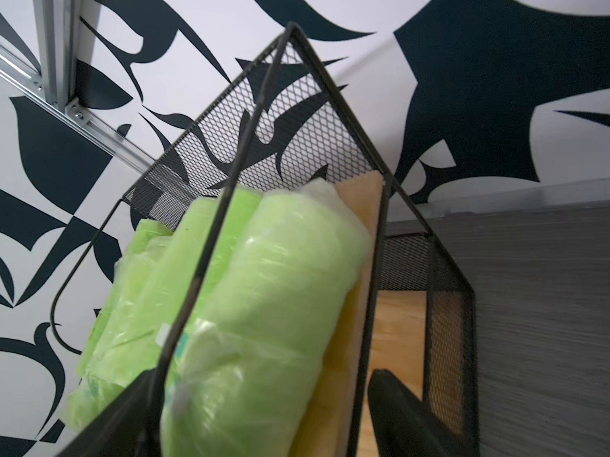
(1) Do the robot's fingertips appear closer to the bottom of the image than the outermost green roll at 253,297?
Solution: yes
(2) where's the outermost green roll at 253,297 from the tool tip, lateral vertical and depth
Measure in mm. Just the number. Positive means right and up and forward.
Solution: (-6, +25, +12)
